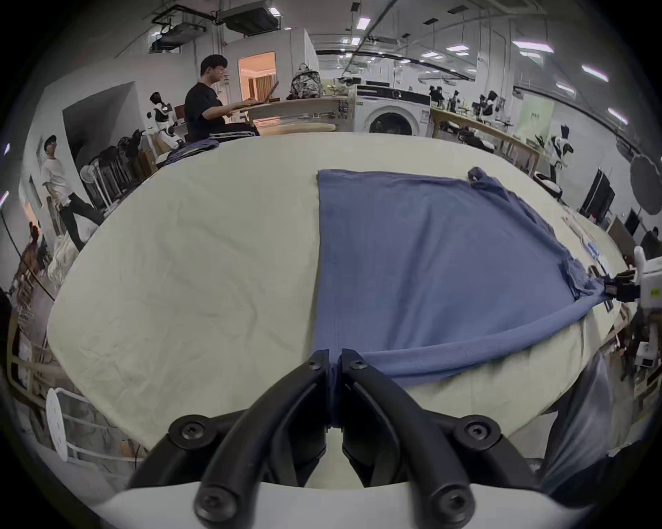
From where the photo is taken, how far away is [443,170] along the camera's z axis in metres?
0.51

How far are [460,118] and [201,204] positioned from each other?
1.86 m

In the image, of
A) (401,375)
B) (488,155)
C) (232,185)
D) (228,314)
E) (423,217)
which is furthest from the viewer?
(488,155)

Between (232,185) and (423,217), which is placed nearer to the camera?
(423,217)

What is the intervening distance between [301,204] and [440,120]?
1645mm

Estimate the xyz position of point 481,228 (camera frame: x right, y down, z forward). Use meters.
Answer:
(0.269, -0.065, 0.281)

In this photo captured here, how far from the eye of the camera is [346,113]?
1252mm

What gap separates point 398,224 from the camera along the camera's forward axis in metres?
0.28

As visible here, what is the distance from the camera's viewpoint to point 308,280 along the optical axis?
0.24m

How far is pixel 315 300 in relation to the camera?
8.70 inches

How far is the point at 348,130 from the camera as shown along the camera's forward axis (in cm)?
133.5

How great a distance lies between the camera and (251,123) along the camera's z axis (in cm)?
136.7

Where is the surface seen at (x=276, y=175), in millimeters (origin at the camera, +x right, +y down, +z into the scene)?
(-134, -220, 441)

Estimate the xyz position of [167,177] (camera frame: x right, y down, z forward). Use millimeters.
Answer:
(-616, -331, 520)

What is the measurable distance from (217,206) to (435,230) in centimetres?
40.8

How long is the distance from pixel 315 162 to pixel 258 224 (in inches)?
11.95

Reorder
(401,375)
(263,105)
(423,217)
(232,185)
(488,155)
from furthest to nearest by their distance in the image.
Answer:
1. (263,105)
2. (488,155)
3. (232,185)
4. (423,217)
5. (401,375)

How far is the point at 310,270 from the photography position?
0.25 meters

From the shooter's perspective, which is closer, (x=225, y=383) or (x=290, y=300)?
(x=225, y=383)

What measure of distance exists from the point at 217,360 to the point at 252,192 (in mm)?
341

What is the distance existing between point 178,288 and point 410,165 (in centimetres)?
63.1

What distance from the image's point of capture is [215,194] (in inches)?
15.18

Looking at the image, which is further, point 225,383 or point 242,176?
point 242,176
